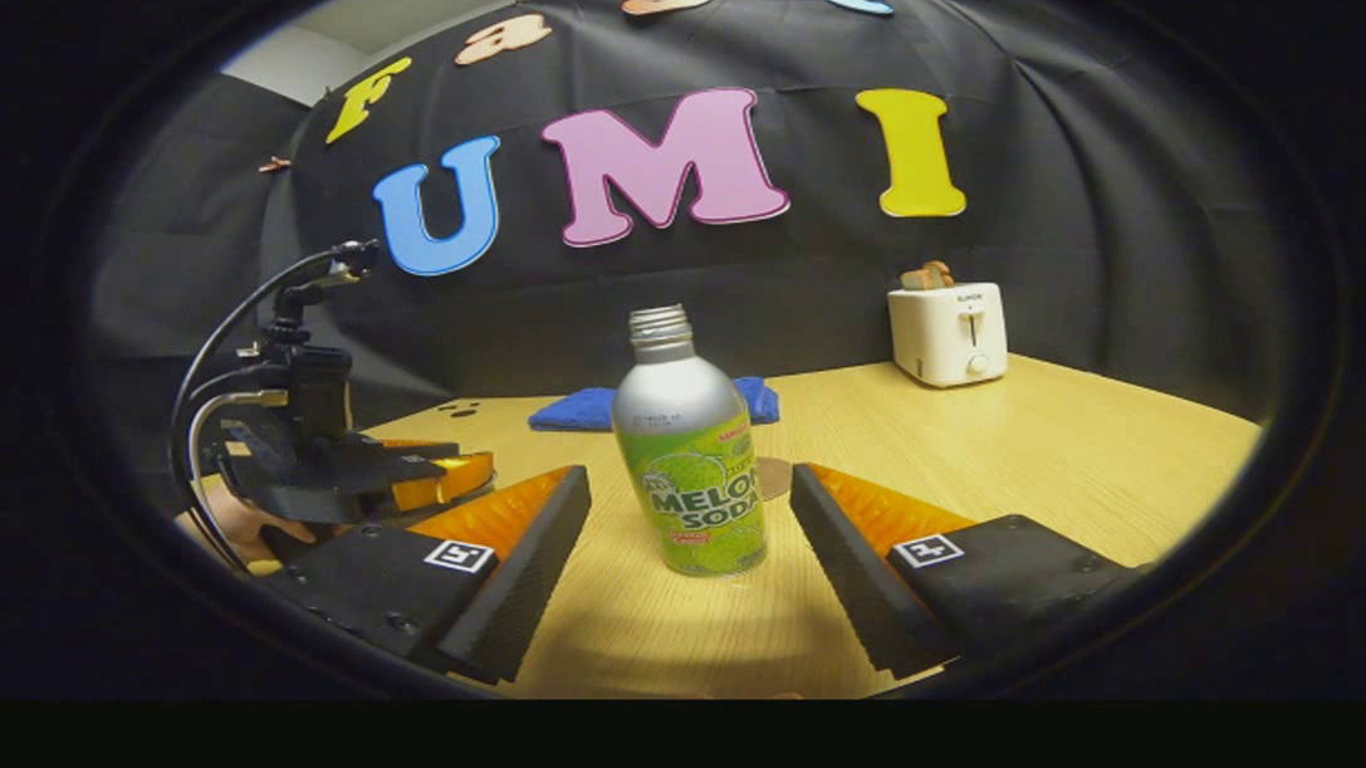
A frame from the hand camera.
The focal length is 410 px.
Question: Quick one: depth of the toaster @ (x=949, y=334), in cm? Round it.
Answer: 45

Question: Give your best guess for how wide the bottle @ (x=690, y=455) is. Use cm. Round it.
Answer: 6

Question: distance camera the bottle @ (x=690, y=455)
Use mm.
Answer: 173

